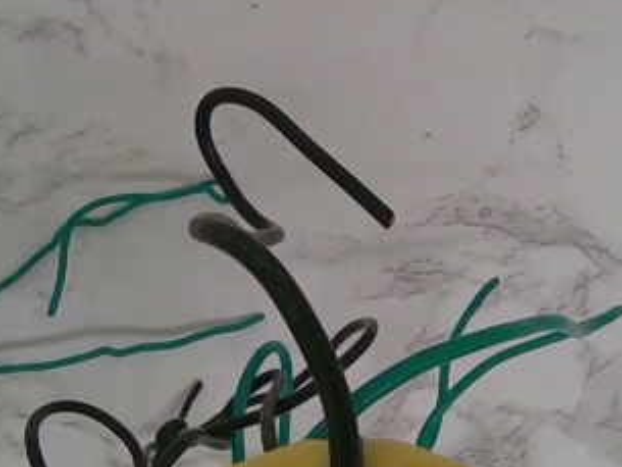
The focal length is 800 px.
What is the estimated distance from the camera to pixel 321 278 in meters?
0.299

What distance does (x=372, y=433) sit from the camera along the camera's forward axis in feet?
0.952

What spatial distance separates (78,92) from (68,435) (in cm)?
12.6

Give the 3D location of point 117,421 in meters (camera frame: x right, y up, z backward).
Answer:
(-0.068, -0.066, -0.282)

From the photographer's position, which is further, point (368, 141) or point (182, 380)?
point (368, 141)

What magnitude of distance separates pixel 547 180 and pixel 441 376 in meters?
0.090

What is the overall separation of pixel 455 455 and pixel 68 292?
0.504ft

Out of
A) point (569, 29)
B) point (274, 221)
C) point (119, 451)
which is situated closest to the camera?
point (119, 451)

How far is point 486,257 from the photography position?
1.008 feet

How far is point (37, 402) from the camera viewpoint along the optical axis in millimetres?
281

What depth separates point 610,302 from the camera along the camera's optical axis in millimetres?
309

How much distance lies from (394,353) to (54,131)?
152mm

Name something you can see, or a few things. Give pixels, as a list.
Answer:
- black cable [304, 325]

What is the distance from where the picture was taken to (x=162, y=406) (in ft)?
0.934

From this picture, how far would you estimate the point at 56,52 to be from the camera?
30.6 cm

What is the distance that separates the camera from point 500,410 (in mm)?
297

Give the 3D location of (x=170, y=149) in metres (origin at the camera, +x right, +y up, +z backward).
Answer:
(-0.053, 0.031, -0.303)
